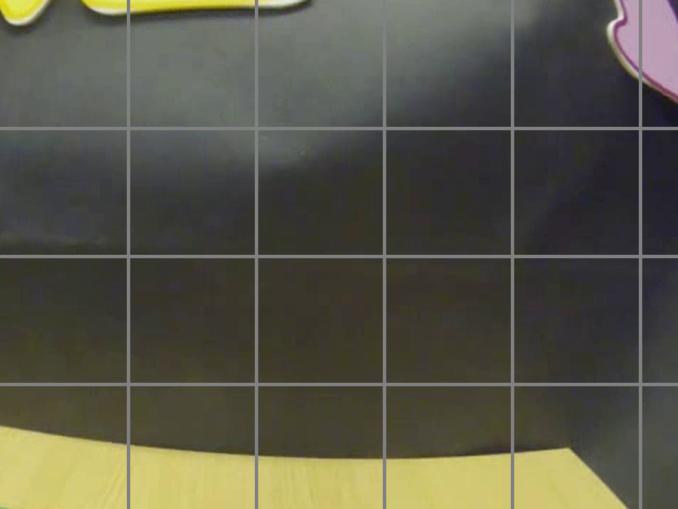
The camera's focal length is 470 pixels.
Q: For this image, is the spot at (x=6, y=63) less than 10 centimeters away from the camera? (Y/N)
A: N.
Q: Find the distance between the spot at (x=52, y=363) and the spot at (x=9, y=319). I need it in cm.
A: 4.8 centimeters.
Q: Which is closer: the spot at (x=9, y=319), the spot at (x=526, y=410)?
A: The spot at (x=9, y=319).
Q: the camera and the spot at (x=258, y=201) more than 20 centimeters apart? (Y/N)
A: Y.
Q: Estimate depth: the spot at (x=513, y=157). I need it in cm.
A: 27.8 centimeters.
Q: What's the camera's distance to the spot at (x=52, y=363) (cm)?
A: 25.9 centimeters.
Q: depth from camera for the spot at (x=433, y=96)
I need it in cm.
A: 26.2 centimeters.
